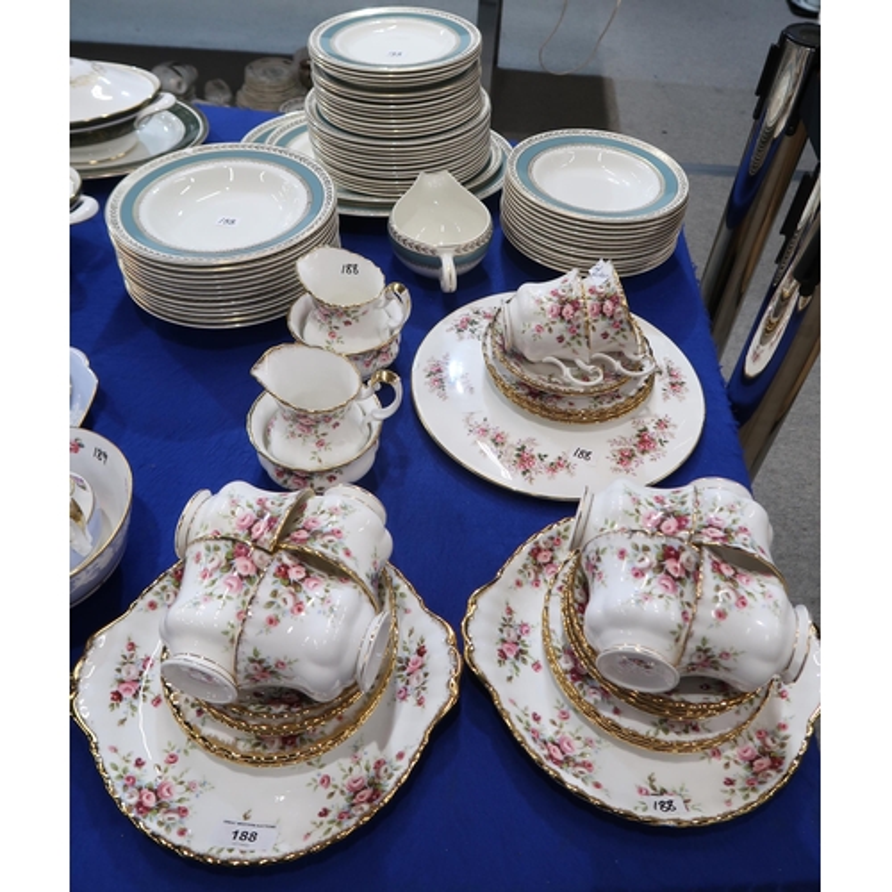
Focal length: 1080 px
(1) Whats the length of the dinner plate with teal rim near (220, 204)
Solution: About 229 millimeters, I think.
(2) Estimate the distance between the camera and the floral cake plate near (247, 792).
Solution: Looks like 720 millimeters.
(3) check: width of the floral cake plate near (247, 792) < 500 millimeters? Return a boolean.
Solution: True
